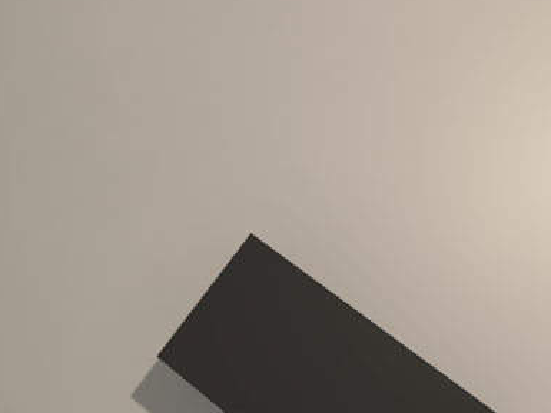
what's the real distance the spot at pixel x=52, y=345 to the spot at pixel x=397, y=69
(Unit: cm) Just the number. -> 14.5
the depth at the spot at pixel x=296, y=377? (Unit: cm) Just the number. -> 17.8
How far away does the block seen at x=347, y=406 sit from the point where this was shot? (Unit: cm) Just the number. -> 17.4
the spot at pixel x=172, y=15 or the spot at pixel x=304, y=395 nearer to camera -> spot at pixel x=304, y=395
